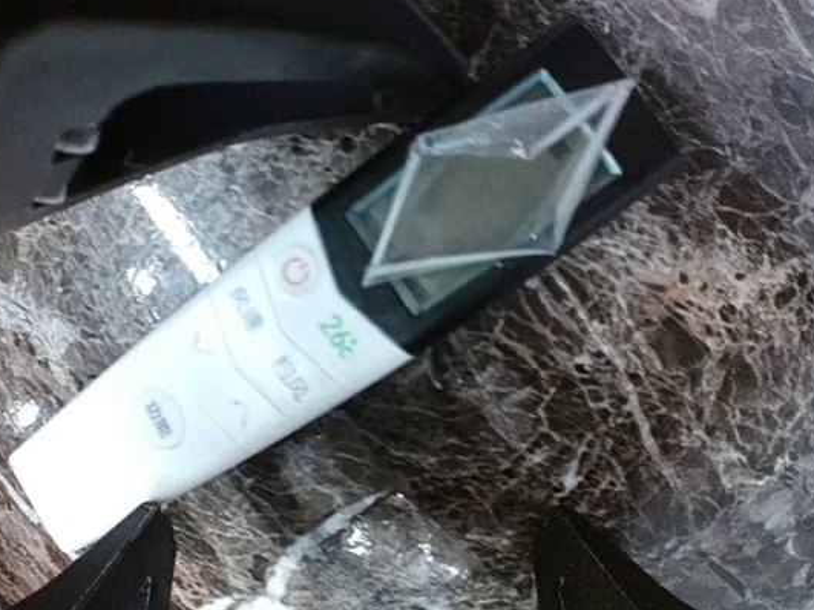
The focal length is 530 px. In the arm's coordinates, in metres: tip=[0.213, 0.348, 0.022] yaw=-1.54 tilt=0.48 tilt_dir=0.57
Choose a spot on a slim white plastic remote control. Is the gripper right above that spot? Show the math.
Slim white plastic remote control: at (269, 347)
Spot straight below the gripper: (371, 510)
Gap right in the picture ≈ -0.010 m
Gap up in the picture ≈ 0.040 m
Picture right, in the arm's axes = (cos(yaw), sin(yaw)) = (cos(-1.54), sin(-1.54)) = (0.031, -1.000)
Picture up, in the arm's axes = (-sin(yaw), cos(yaw)) = (1.000, 0.031)
Move = gap right × picture right + gap up × picture up = -0.010 × (0.031, -1.000) + 0.040 × (1.000, 0.031) = (0.040, 0.011) m
Goal = tip + move = (0.213, 0.348) + (0.040, 0.011) = (0.253, 0.359) m
Length of the move = √(0.040² + 0.011²) = 0.041 m
Lined up (within 0.02 m)? 0.041 ≥ 0.02, so no
